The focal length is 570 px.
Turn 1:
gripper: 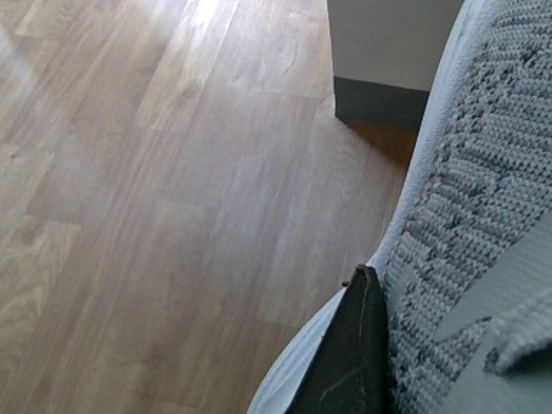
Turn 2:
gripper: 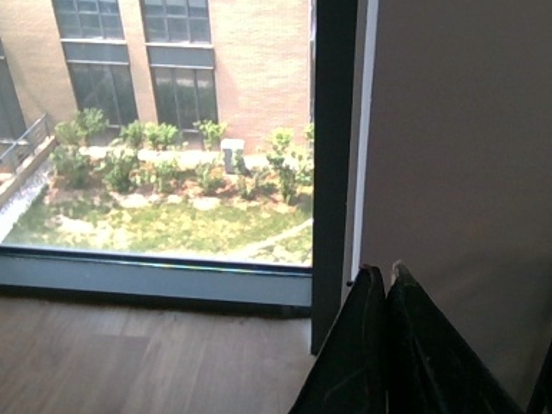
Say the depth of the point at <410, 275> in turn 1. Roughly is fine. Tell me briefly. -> 87 millimeters, roughly.
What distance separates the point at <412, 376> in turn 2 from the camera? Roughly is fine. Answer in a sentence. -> I'd say 75 millimeters.
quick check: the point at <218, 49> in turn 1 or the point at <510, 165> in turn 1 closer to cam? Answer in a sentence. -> The nearer one is the point at <510, 165> in turn 1.
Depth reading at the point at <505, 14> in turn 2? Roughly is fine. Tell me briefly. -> Close to 395 millimeters.
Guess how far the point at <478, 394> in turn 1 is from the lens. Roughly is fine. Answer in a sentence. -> Its depth is about 64 millimeters.
